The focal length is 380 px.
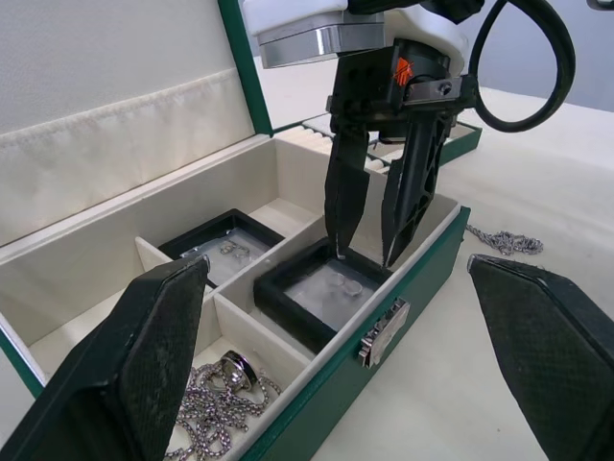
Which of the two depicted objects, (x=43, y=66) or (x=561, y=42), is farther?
(x=43, y=66)

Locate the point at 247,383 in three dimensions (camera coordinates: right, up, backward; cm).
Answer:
(-2.8, -7.4, -18.5)

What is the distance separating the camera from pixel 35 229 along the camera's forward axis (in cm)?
21.3

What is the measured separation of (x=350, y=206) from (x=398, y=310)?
8.4 cm

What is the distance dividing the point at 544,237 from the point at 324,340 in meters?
0.210

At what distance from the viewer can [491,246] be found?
28.5cm

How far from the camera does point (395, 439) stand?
172mm

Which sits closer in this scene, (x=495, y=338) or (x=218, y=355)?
(x=495, y=338)

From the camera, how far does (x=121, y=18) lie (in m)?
0.232

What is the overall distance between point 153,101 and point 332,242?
0.154 metres

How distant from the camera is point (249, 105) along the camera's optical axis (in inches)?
12.11

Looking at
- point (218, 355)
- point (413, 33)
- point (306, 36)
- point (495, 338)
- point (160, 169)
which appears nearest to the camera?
point (495, 338)

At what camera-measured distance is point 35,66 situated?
20.3 cm

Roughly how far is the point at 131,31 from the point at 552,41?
0.234 meters

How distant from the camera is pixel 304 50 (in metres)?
0.123

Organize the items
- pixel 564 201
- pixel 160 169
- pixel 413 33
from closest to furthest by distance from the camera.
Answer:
pixel 413 33 < pixel 160 169 < pixel 564 201

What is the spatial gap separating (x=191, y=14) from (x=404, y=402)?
28.3 cm

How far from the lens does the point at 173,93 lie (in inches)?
10.34

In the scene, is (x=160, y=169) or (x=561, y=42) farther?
(x=160, y=169)

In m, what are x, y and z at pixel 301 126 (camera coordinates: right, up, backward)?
(-0.002, 0.121, -0.427)

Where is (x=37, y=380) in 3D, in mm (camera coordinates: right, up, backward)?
(-96, -53, -135)

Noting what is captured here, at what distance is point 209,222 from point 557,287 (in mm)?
238

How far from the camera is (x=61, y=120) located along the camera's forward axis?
0.216m
